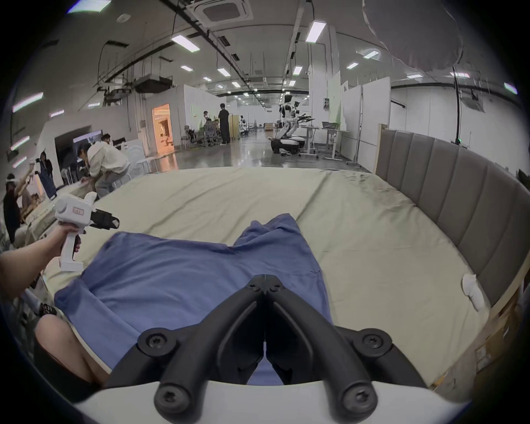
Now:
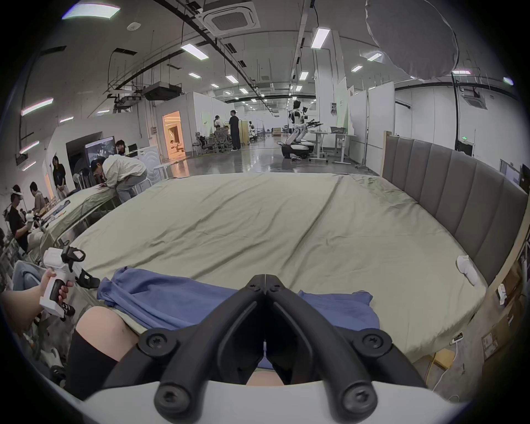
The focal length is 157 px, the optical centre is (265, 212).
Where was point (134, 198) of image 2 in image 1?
[110, 193]
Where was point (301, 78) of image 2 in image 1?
[295, 73]
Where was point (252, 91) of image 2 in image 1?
[244, 85]
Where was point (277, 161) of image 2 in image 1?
[267, 156]
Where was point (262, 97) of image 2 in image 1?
[255, 91]
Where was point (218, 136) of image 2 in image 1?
[207, 130]
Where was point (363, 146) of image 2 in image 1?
[356, 143]
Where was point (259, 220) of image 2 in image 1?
[221, 224]
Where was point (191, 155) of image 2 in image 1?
[180, 149]
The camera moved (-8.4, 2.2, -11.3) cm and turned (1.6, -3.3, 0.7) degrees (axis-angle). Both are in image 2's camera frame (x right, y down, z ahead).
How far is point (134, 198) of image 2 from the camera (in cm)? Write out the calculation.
In image 1: (110, 193)
Lens distortion: too large to triangulate
Depth ≈ 94.4 cm
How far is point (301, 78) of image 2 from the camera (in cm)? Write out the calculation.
In image 1: (295, 73)
Lens distortion: too large to triangulate
Depth ≈ 551.4 cm
